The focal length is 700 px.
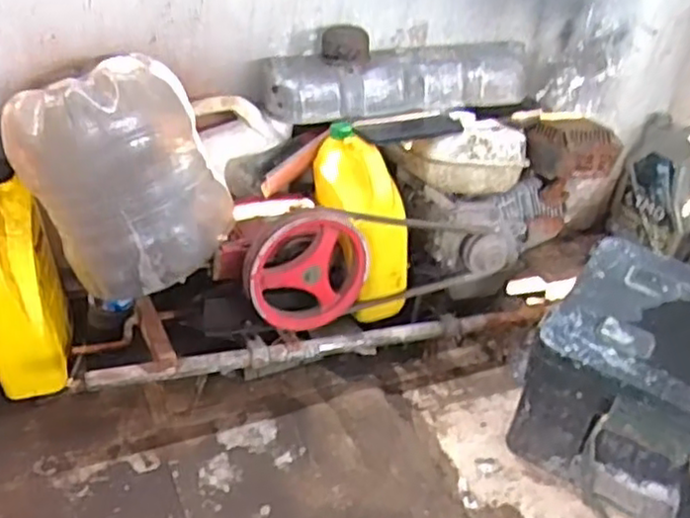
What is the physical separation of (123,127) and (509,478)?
0.751 m

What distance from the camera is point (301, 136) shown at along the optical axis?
118.4cm

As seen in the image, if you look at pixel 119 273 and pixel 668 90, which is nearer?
pixel 119 273

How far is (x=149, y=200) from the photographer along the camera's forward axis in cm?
93.1

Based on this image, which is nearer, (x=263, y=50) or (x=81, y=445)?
(x=81, y=445)

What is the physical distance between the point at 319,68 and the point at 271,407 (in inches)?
21.36

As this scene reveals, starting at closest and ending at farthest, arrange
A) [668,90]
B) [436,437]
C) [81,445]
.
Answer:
[81,445]
[436,437]
[668,90]

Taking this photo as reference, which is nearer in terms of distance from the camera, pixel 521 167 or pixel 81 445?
pixel 81 445

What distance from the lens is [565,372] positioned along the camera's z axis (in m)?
0.977

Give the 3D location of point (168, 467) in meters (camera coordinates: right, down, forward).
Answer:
(-0.253, 0.298, 1.006)

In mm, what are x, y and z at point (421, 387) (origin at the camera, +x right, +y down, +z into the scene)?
(133, 223, 1224)

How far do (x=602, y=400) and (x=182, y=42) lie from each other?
81.6 centimetres

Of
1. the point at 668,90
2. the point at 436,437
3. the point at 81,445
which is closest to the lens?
the point at 81,445

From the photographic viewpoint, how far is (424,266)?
1.189m

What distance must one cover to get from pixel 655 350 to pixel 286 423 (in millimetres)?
557

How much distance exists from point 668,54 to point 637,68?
0.073 metres

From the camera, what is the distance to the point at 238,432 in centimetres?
107.1

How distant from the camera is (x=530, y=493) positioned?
105.1cm

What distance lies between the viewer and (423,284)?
119.8 centimetres

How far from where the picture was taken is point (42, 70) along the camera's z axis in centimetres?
102.8

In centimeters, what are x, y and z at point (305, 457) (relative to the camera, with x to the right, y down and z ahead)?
(-5.8, 29.4, 104.3)

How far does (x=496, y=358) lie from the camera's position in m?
1.275

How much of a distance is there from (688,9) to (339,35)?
0.789m
